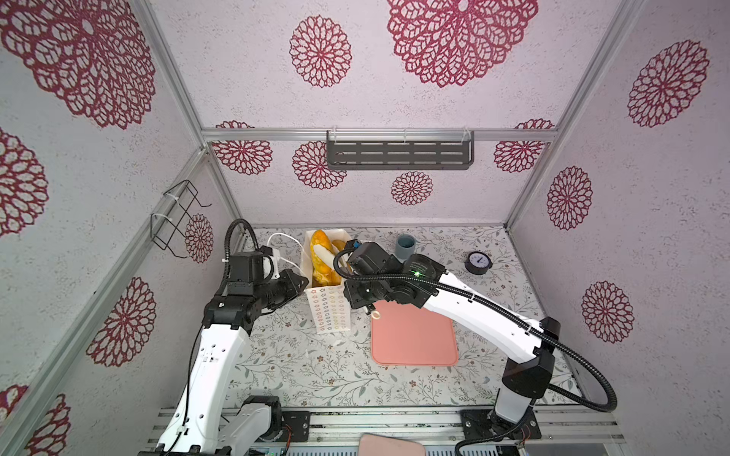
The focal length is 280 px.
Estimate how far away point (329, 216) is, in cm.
125.4
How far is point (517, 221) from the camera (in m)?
1.24
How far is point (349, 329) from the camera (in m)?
0.93
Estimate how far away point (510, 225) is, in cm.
126.1
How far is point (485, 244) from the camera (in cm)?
118.2
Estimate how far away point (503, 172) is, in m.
1.09
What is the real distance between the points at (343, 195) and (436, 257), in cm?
45.5
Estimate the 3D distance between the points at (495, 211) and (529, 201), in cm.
13.6
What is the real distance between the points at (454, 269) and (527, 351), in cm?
68.1
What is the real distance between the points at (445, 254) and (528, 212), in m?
0.39
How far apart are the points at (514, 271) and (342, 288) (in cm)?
72.7
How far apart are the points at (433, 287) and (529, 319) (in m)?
0.16
